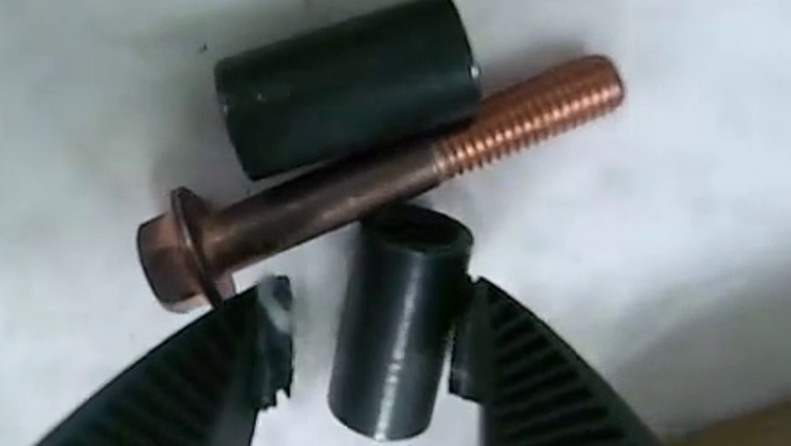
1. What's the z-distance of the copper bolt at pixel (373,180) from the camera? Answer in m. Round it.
0.12 m.
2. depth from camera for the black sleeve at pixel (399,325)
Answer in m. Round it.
0.12 m.
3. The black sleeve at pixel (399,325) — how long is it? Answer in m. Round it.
0.04 m.
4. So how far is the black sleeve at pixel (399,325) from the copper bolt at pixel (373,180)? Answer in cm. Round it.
2 cm.
